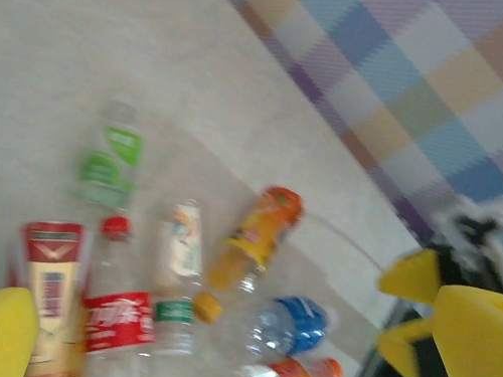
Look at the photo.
Input: How far must I push the gripper forward so the fingertips line up with the orange bottle located at (250,247)?
Output: 0.297 m
Input: left or right of the gripper, the orange bottle located at (250,247)?
Output: right
Input: How far sideways must you move the gripper to be aligned with the orange label located at (278,210)?
Output: 0.061 m to the right
